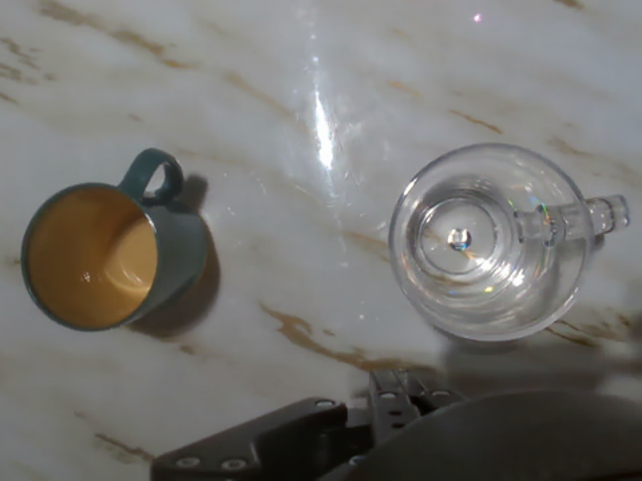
1. How wide is the teal cup at (115,242), so I know how far to open the claw?
8.2 centimeters.
2. Give an estimate of the overall length of the teal cup at (115,242).
12.0 centimeters.
3. Camera-to-teal cup at (115,242) range?
44.0 centimeters.
